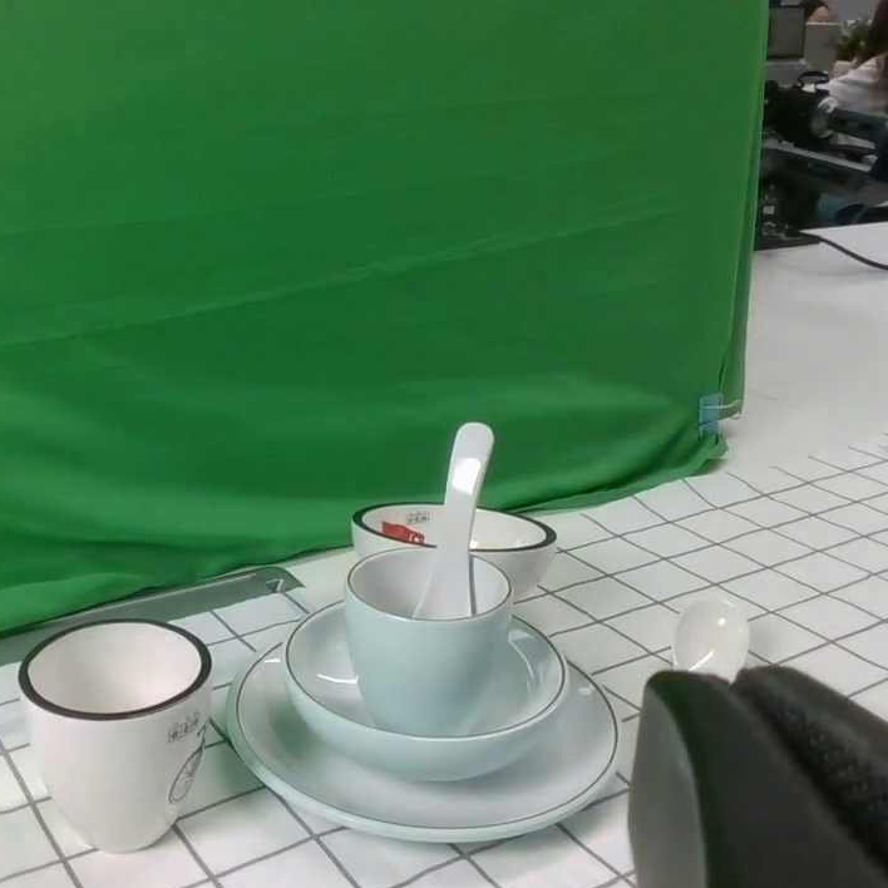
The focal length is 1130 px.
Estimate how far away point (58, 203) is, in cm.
57.4
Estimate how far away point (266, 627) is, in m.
0.632
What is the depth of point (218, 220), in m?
0.618
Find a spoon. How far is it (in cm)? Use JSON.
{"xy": [713, 625], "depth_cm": 60.5}
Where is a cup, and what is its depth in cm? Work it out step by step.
Location: (116, 679)
Edge pixels: (104, 621), (152, 843)
Size in pixels = √((152 - 104)² + (843 - 621)²) = 227 px
Physical size ≈ 9.3 cm
Depth = focal length × physical size / size in pixels = 1130 × 9.3 / 227 = 46.3 cm
